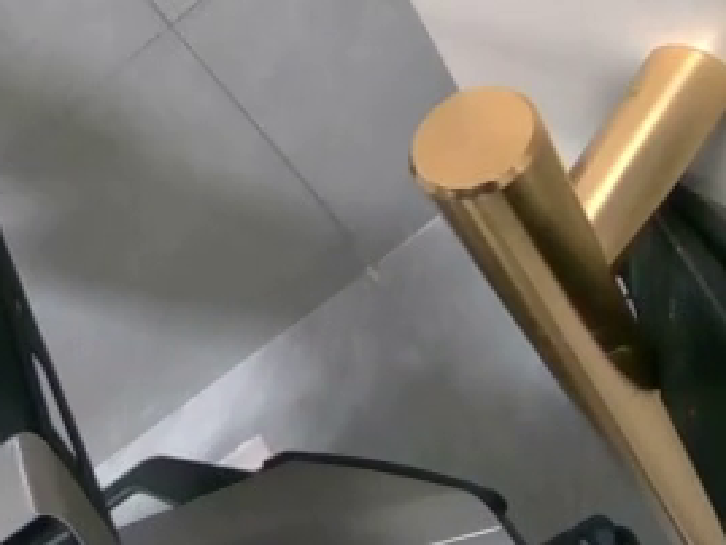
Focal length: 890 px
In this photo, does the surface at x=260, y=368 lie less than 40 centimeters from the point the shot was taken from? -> no
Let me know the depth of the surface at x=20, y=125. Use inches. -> 25.6 inches
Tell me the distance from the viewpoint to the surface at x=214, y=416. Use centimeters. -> 96.9 centimeters
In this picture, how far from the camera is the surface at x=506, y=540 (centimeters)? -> 53.7 centimeters
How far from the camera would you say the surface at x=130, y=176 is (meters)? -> 0.733 meters
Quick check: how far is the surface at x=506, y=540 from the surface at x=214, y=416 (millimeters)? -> 494 millimeters
